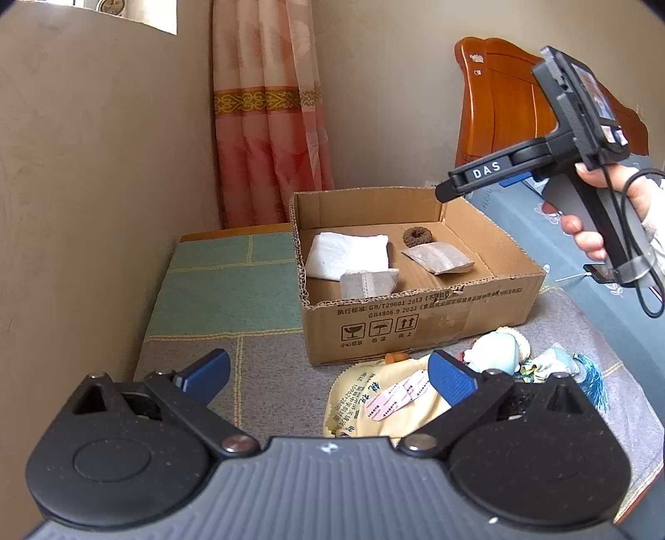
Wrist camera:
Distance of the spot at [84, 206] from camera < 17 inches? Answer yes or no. yes
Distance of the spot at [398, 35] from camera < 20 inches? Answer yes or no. no
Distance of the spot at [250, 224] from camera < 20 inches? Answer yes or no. no
